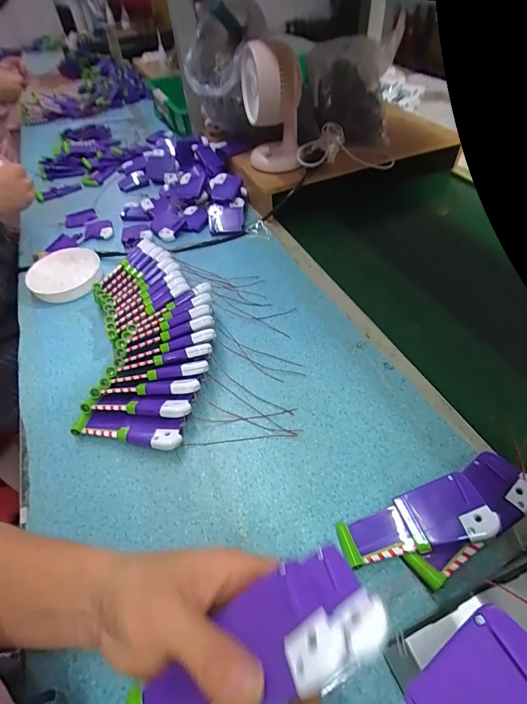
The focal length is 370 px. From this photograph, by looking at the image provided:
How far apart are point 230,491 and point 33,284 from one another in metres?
0.446

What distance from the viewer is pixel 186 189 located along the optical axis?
2.406ft

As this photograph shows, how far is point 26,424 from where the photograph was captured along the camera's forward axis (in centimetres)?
42.4

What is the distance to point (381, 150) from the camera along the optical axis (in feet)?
2.350

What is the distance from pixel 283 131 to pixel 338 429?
1.857 feet

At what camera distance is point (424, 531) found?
0.298 m

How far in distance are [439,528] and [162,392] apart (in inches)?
11.30

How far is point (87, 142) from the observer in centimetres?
100.0

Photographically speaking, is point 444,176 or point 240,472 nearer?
point 240,472

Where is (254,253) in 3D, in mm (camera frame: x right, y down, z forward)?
(-15, -163, 617)

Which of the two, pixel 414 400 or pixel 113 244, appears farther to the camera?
pixel 113 244

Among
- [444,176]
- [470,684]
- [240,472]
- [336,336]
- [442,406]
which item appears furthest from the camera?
[444,176]

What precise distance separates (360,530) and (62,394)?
36.7cm

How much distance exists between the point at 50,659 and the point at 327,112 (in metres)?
0.857

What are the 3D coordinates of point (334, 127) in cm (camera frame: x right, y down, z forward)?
(13.5, -42.5, 70.6)

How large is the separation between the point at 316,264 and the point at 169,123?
74.0 centimetres

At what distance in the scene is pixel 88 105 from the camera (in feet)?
4.452

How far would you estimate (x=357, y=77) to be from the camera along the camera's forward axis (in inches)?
26.20

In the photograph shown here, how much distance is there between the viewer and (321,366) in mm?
450

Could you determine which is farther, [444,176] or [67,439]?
[444,176]

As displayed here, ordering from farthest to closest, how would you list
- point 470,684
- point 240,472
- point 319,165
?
point 319,165 > point 240,472 > point 470,684

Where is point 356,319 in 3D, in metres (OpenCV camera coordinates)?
(0.124, -0.044, 0.499)

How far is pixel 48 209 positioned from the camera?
2.472 feet
